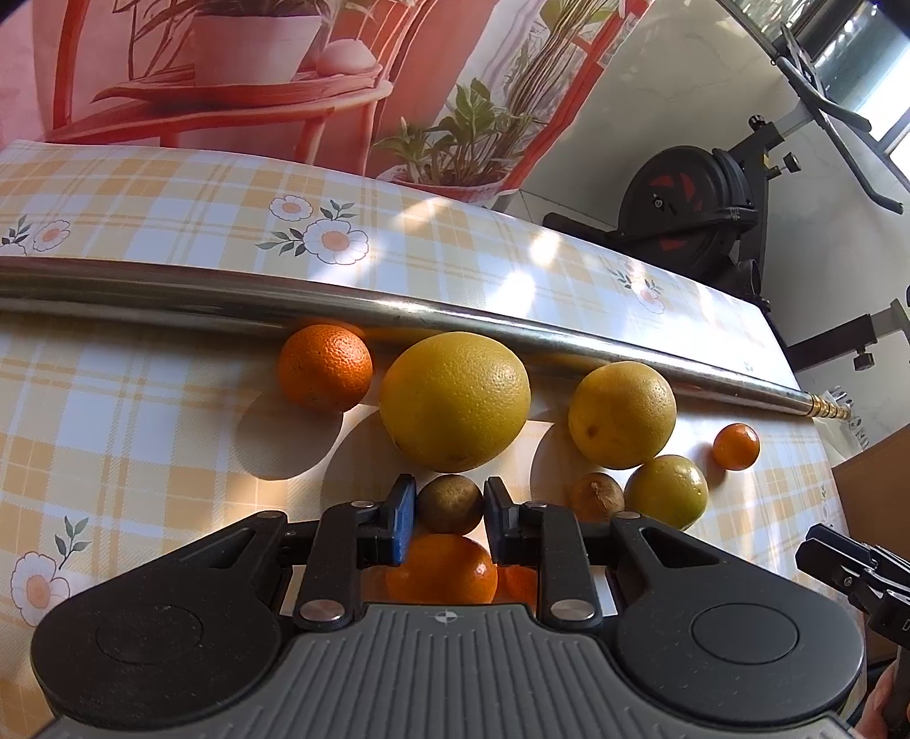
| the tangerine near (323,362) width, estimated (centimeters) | 3.6 |
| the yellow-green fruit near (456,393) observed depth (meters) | 0.148 |
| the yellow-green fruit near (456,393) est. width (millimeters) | 56 |
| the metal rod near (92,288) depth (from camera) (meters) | 0.131 |
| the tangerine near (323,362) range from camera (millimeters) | 150 |
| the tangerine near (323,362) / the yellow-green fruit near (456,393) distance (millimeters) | 49 |
